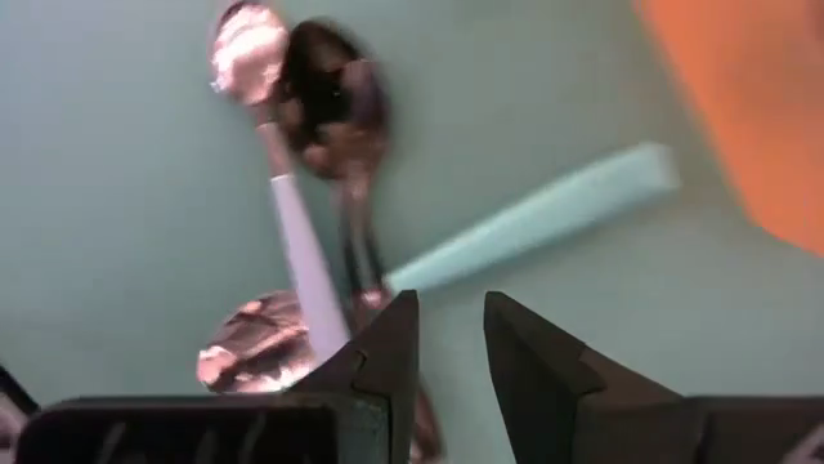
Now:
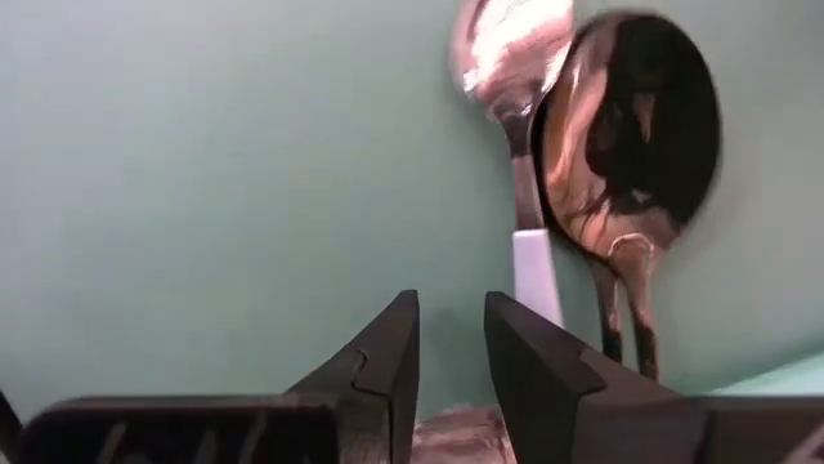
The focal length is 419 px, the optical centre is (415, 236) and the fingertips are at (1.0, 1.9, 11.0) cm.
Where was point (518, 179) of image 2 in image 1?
[270, 143]
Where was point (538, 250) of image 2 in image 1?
[292, 193]
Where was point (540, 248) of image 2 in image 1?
[293, 190]
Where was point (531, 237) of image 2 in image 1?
[283, 180]
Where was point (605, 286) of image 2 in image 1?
[343, 208]
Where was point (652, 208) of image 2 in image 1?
[357, 132]
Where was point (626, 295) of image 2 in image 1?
[357, 215]
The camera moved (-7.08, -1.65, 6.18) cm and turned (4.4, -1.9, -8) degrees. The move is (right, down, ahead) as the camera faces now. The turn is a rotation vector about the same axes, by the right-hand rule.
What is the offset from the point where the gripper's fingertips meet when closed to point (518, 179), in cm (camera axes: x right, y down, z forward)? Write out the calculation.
Same point in image 1: (270, 143)
Lens distortion: small
Corrected for the turn = (270, 143) rotated by (-4.4, 1.9, 8) degrees = (299, 159)
Parallax in x = 299 − 518 = -219 px
Pixels from centre = 299 − 415 = -116 px
Depth = (focal length × move right − pixels from centre × move ahead) ÷ parallax = (419 × (-7.08) − (-116) × 6.18) ÷ (-219) = (-2966.52 − (-716.88)) ÷ (-219) = -2249.64 ÷ (-219) = 10.3 cm
Right of the camera = (x − centre x) × depth ÷ focal length = (518 − 415) × 10.3 ÷ 419 = 2.5 cm
Down from the camera = (y − centre y) × depth ÷ focal length = (179 − 236) × 10.3 ÷ 419 = -1.4 cm
Offset = (right, down, depth) − fingertips = (2.5, -1.4, 10.3) − (1.0, 1.9, 11.0) = (1.5, -3.3, -0.7) cm
Is that point where the fingertips would close? no
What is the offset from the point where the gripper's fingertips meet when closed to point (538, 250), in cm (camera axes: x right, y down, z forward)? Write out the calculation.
Same point in image 1: (292, 193)
Lens distortion: small
Corrected for the turn = (292, 193) rotated by (-4.4, 1.9, 8) degrees = (312, 210)
Parallax in x = 312 − 538 = -226 px
Pixels from centre = 312 − 415 = -103 px
Depth = (focal length × move right − pixels from centre × move ahead) ÷ parallax = (419 × (-7.08) − (-103) × 6.18) ÷ (-226) = (-2966.52 − (-636.54)) ÷ (-226) = -2329.98 ÷ (-226) = 10.3 cm
Right of the camera = (x − centre x) × depth ÷ focal length = (538 − 415) × 10.3 ÷ 419 = 3.0 cm
Down from the camera = (y − centre y) × depth ÷ focal length = (250 − 236) × 10.3 ÷ 419 = 0.3 cm
Offset = (right, down, depth) − fingertips = (3.0, 0.3, 10.3) − (1.0, 1.9, 11.0) = (2.0, -1.6, -0.7) cm
Is that point where the fingertips would close? maybe
